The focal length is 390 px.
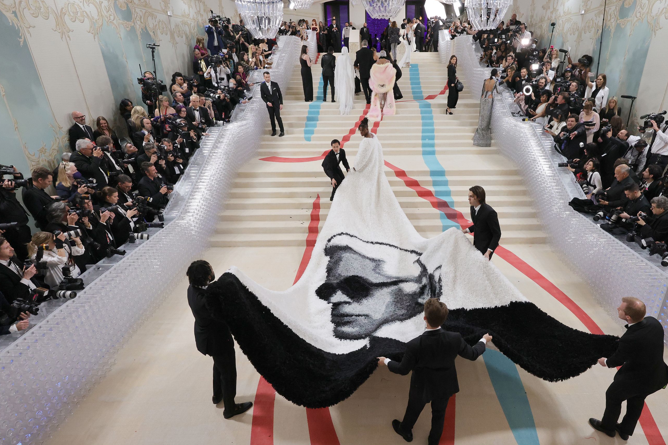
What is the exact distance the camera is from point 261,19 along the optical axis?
5868 mm

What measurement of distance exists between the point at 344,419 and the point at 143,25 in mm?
8493

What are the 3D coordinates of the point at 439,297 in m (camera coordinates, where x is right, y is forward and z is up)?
(0.90, 3.42, -0.65)

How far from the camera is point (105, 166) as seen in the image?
479cm

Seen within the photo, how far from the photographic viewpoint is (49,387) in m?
2.72

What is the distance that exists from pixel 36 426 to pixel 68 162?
293cm

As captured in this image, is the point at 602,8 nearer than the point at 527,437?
No

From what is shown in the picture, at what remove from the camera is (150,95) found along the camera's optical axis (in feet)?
22.4

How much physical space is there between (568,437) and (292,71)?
9.81 metres

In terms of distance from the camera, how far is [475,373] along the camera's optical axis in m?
3.24

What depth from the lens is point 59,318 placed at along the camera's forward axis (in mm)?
2873

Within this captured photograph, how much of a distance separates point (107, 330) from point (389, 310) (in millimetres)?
2470

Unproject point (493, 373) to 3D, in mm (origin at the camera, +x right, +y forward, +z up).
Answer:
(1280, 3242, -1218)

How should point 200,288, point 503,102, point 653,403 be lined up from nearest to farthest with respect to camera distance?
1. point 200,288
2. point 653,403
3. point 503,102

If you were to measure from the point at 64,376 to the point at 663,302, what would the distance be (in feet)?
15.8

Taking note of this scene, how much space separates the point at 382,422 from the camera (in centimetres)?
283

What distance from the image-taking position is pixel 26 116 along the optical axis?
4.86m

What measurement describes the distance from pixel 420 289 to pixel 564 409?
134cm

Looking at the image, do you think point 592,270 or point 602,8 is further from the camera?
point 602,8

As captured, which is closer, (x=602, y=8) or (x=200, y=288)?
(x=200, y=288)

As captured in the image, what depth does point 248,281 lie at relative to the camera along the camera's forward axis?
2.76 metres

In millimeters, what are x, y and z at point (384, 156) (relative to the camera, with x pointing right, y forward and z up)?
(929, 7280, 1235)

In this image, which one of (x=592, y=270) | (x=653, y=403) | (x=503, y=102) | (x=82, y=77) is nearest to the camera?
(x=653, y=403)
